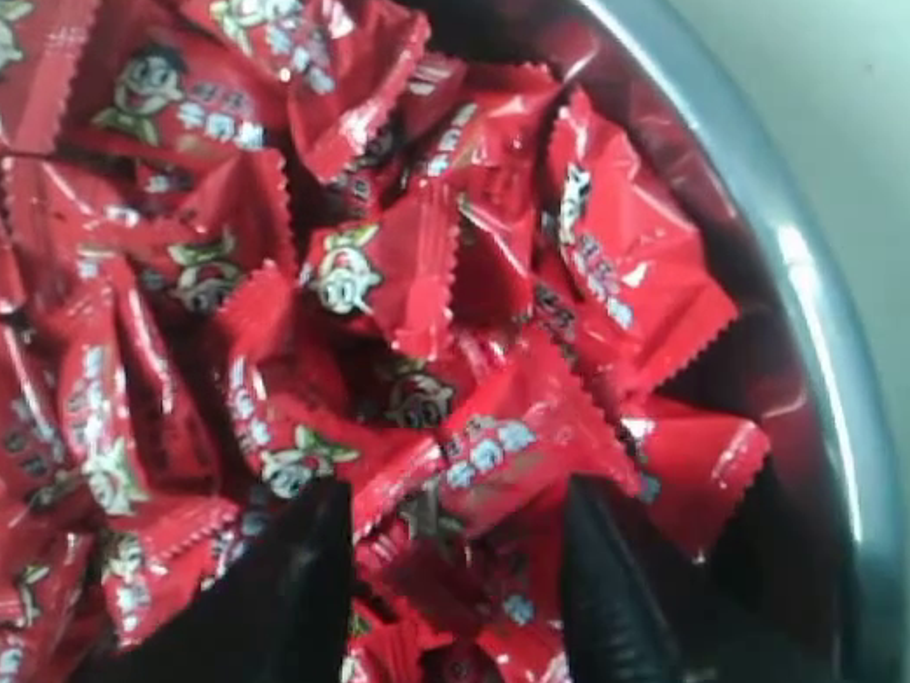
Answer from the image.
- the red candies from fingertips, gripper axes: 1.4cm left, 3.3cm up, 2.2cm forward
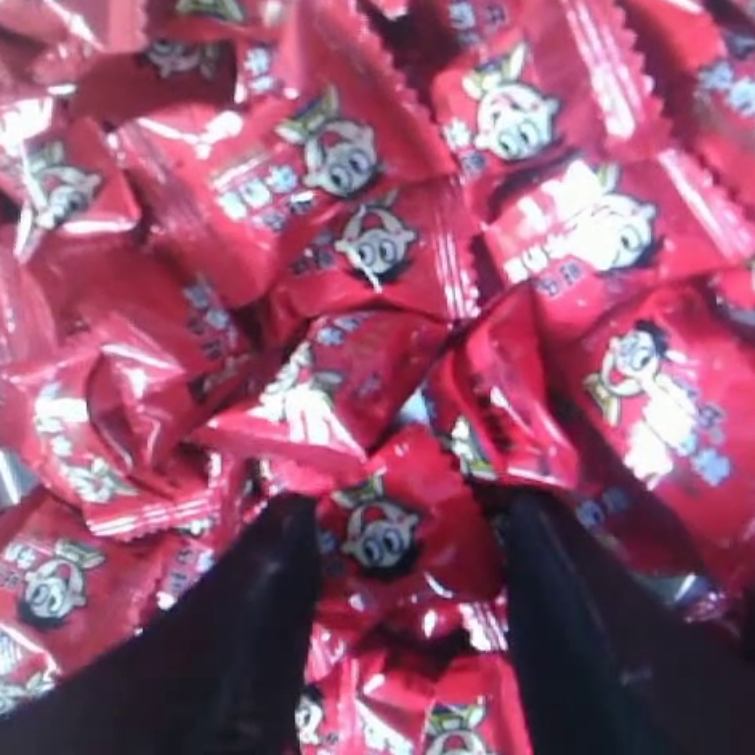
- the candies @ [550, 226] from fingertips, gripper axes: 1.9cm right, 4.7cm up, 0.8cm forward
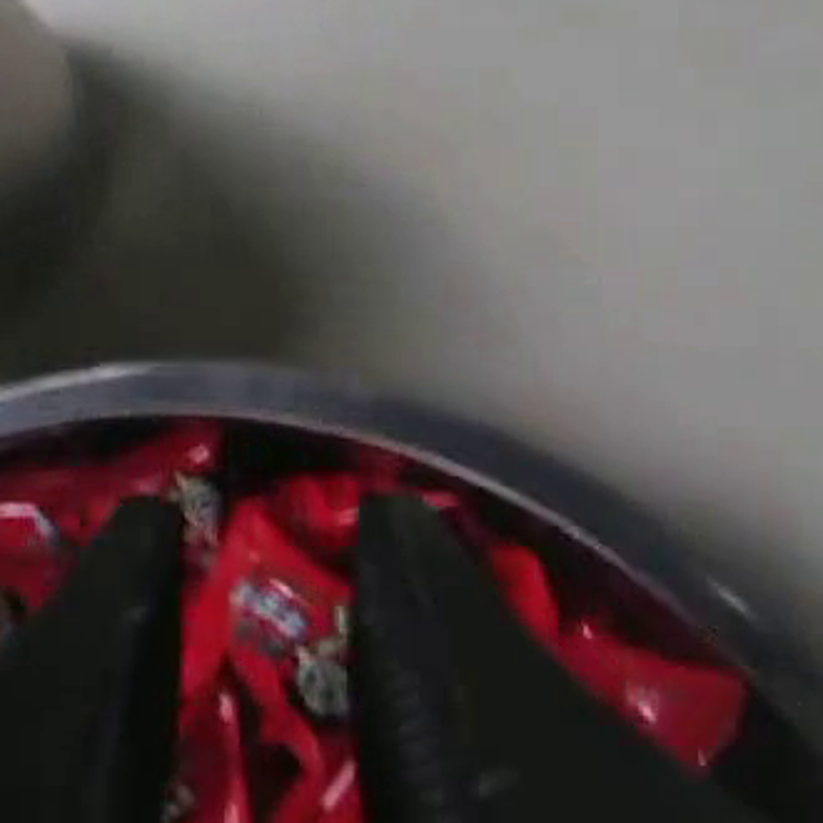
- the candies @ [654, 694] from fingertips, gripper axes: 5.3cm right, 4.5cm down, 3.7cm forward
